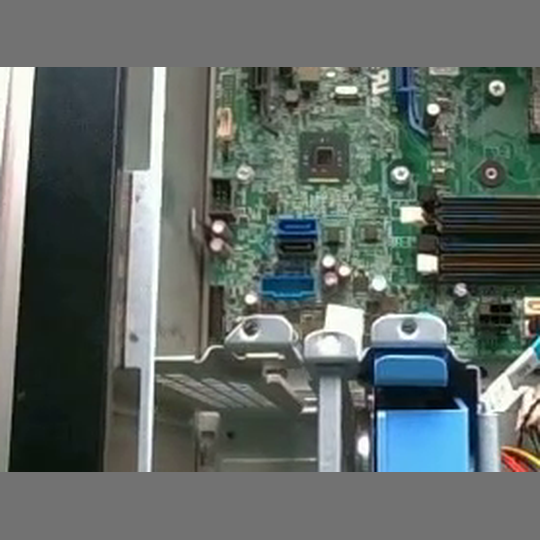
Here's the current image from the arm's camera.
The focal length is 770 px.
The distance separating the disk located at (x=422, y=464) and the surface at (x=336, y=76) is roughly twenty-three centimetres.
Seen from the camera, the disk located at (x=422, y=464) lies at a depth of seventeen centimetres.
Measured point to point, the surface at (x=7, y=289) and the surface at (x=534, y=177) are twenty-four centimetres apart.
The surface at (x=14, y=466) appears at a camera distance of sixteen centimetres.
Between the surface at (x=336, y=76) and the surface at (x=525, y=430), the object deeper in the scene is the surface at (x=336, y=76).
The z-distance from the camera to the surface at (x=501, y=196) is thirty-three centimetres.
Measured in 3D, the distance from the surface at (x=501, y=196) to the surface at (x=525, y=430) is ten centimetres.
